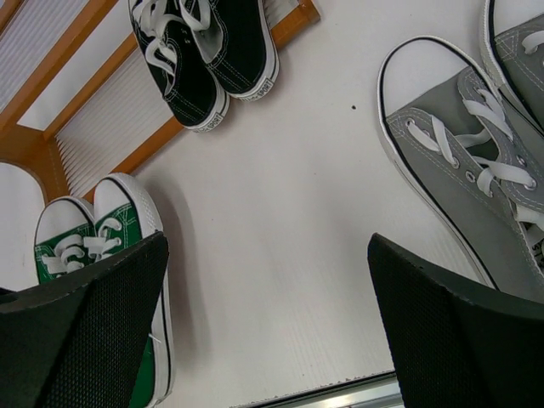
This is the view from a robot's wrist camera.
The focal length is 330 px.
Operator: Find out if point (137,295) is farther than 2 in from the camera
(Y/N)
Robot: Y
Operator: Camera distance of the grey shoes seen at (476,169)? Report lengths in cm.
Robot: 22.2 cm
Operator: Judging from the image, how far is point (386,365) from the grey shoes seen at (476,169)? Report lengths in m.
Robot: 0.189 m
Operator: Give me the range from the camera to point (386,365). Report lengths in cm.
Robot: 29.9 cm
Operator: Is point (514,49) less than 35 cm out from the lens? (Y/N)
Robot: Y
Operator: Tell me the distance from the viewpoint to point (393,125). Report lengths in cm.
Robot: 28.0 cm
